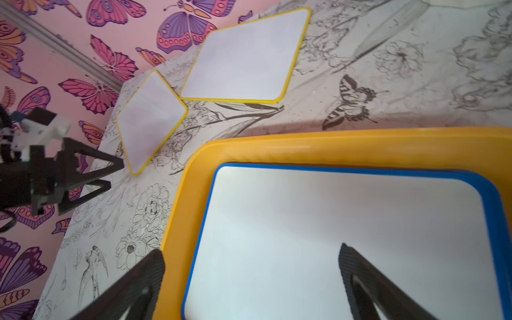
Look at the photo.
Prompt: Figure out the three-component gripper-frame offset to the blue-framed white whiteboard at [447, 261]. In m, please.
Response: Right: 0.179m, down: 0.066m, forward: 0.047m

